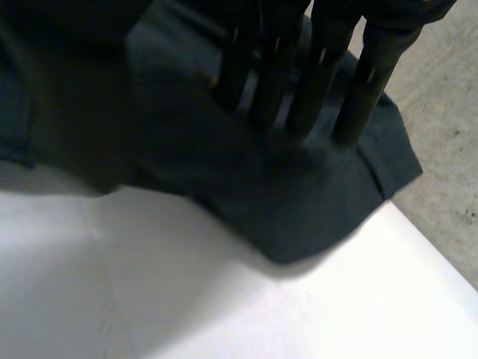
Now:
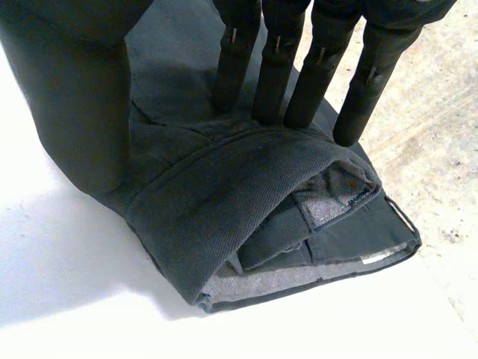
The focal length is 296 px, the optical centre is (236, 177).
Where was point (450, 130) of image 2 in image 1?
[441, 97]
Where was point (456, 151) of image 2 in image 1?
[452, 119]
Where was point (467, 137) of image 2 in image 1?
[461, 102]
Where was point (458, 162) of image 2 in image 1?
[457, 131]
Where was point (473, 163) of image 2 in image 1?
[474, 129]
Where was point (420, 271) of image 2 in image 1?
[440, 264]
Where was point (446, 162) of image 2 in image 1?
[443, 134]
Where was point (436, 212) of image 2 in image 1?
[444, 192]
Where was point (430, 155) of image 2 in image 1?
[424, 129]
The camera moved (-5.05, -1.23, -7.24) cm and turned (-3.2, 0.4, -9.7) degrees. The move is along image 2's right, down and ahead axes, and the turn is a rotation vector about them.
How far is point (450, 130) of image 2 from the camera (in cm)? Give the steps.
Same point in image 1: (441, 97)
Lens distortion: small
With the camera's turn undone = (441, 97) rotated by (3.2, -0.4, 9.7) degrees = (453, 116)
Disparity in y = 116 - 130 = -14 px
Pixels from centre = 116 - 177 = -61 px
Depth = (focal length * move down - pixels from centre * move ahead) / disparity = (296 * (-1.23) - (-61) * (-7.24)) / (-14) = (-364.08 - 441.64) / (-14) = -805.72 / (-14) = 57.6 cm
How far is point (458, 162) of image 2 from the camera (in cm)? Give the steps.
Same point in image 1: (457, 131)
Lens distortion: small
With the camera's turn undone = (457, 131) rotated by (3.2, -0.4, 9.7) degrees = (461, 152)
Disparity in y = 152 - 162 = -10 px
Pixels from centre = 152 - 177 = -25 px
Depth = (focal length * move down - pixels from centre * move ahead) / disparity = (296 * (-1.23) - (-25) * (-7.24)) / (-10) = (-364.08 - 181) / (-10) = -545.08 / (-10) = 54.5 cm
